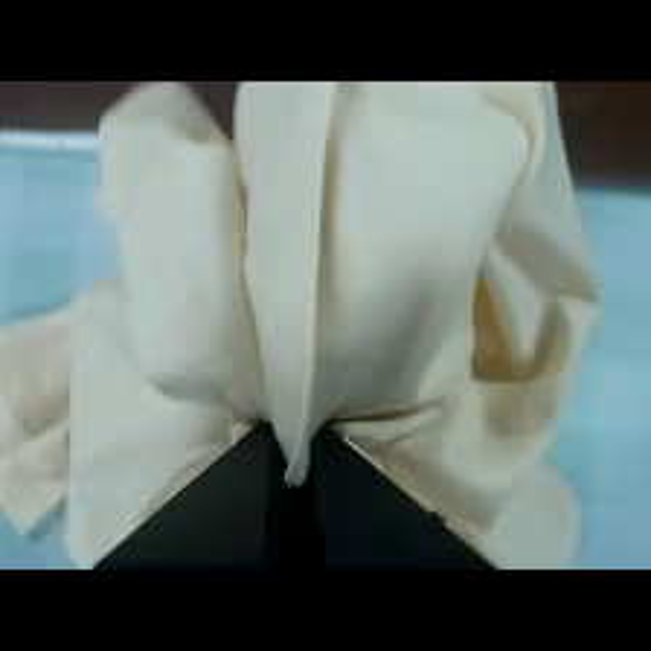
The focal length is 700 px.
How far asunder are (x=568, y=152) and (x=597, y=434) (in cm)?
16.0

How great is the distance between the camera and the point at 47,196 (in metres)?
0.40

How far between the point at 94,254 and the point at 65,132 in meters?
0.08

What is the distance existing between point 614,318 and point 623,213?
0.06 metres

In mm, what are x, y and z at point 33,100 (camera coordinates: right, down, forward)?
(-158, -139, 409)

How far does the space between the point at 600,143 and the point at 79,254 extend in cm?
30.0

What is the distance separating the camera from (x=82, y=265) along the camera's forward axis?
388 millimetres

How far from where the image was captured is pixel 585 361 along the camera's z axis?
38.9 cm

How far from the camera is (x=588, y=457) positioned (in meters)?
0.39

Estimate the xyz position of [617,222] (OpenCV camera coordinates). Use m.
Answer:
(0.176, -0.064, 0.390)

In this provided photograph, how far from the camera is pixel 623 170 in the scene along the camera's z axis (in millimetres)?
394

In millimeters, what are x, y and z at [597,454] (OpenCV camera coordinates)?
(162, 65, 385)

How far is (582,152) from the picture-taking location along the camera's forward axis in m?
0.40

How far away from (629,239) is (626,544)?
168 millimetres

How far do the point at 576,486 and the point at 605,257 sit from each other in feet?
0.42

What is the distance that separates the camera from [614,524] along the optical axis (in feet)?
1.25

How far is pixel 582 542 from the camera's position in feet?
1.22

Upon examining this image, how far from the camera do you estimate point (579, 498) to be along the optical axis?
1.250ft
